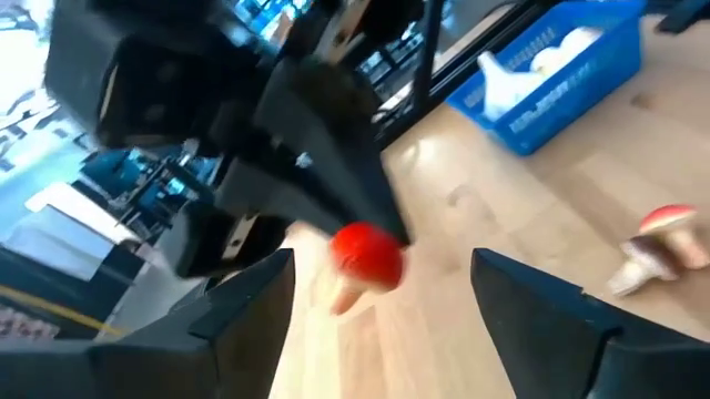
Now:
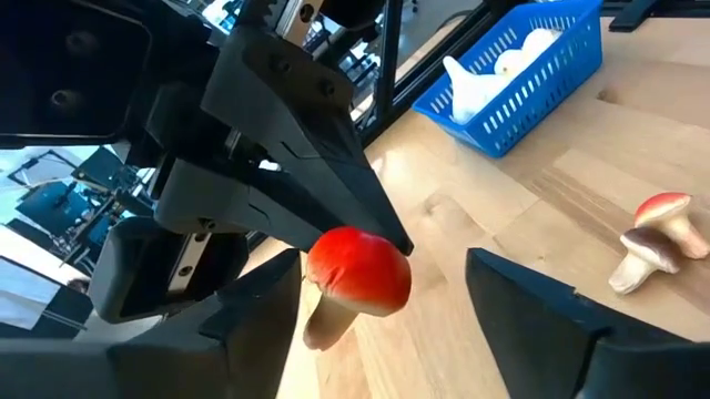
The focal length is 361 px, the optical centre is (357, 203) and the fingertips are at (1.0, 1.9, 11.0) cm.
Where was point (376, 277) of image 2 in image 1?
[378, 265]
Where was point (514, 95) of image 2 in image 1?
[544, 97]
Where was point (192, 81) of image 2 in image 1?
[246, 99]
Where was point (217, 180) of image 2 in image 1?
[263, 176]
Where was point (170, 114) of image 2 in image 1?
[228, 124]
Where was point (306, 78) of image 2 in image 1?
[338, 93]
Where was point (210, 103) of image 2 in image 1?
[260, 119]
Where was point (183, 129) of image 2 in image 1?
[237, 133]
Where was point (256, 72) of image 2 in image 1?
[297, 95]
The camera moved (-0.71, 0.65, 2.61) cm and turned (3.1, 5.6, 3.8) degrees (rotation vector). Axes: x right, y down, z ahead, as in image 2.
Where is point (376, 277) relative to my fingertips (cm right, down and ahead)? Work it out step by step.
Match in image 1: (378, 265)
Lens distortion: small
With the camera's turn undone = (378, 265) rotated by (-3.1, -5.6, -3.8) degrees = (347, 285)
Shift in x = 347 - 376 = -29 px
Pixels from centre = 347 - 357 = -10 px
Depth = (focal length × move right - pixels from centre × move ahead) / shift = (361 × (-0.71) - (-10) × 2.61) / (-29) = (-256.31 - (-26.1)) / (-29) = -230.21 / (-29) = 7.9 cm
Right of the camera = (x - centre x) × depth / focal length = (376 - 357) × 7.9 / 361 = 0.4 cm
Down from the camera = (y - centre y) × depth / focal length = (277 - 203) × 7.9 / 361 = 1.6 cm
Offset = (right, down, depth) - fingertips = (0.4, 1.6, 7.9) - (1.0, 1.9, 11.0) = (-0.6, -0.3, -3.1) cm
Between the fingers? maybe
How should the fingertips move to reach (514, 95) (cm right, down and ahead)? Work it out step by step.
Match in image 1: (544, 97)
Lens distortion: small
With the camera's turn undone = (544, 97) rotated by (-3.1, -5.6, -3.8) degrees = (493, 112)
Shift in x = 493 - 514 = -21 px
Pixels from centre = 493 - 357 = 136 px
Depth = (focal length × move right - pixels from centre × move ahead) / shift = (361 × (-0.71) - 136 × 2.61) / (-21) = (-256.31 - 354.96) / (-21) = -611.27 / (-21) = 29.1 cm
Right of the camera = (x - centre x) × depth / focal length = (514 - 357) × 29.1 / 361 = 12.7 cm
Down from the camera = (y - centre y) × depth / focal length = (95 - 203) × 29.1 / 361 = -8.7 cm
Offset = (right, down, depth) - fingertips = (12.7, -8.7, 29.1) - (1.0, 1.9, 11.0) = (11.7, -10.6, 18.1) cm
Between the fingers? no
